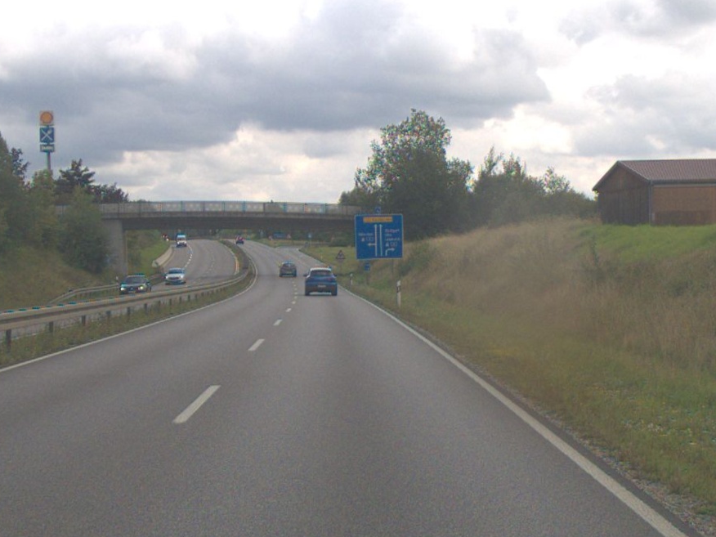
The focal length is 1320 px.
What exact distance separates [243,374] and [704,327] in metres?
8.46

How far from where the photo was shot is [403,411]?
14.5 metres

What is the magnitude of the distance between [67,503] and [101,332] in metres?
23.0

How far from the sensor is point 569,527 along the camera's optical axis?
26.0ft

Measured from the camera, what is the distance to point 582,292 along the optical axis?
37444mm

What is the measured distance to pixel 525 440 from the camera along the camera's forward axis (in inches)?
470

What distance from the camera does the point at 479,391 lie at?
1670cm

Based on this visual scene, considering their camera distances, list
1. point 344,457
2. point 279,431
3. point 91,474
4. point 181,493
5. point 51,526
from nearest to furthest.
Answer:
point 51,526, point 181,493, point 91,474, point 344,457, point 279,431

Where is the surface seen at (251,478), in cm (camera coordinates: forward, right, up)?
(982, -79, -149)

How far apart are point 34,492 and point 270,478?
169 cm

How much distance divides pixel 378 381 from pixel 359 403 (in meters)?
3.22

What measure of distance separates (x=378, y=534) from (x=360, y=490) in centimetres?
158

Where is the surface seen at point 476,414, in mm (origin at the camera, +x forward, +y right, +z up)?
(14014, 1269, -1483)

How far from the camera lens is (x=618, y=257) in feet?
128

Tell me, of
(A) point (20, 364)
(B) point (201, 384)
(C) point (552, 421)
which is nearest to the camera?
(C) point (552, 421)

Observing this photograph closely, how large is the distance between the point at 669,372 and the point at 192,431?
33.7 feet

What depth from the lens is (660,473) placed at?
10.1 m

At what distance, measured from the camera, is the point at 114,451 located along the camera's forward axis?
11.3m

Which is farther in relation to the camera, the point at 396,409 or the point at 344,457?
the point at 396,409

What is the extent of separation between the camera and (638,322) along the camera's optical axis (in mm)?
28039

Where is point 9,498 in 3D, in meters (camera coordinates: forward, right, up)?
(8.91, -2.34, -1.47)

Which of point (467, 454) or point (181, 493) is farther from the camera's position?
point (467, 454)

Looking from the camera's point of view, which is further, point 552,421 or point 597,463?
point 552,421
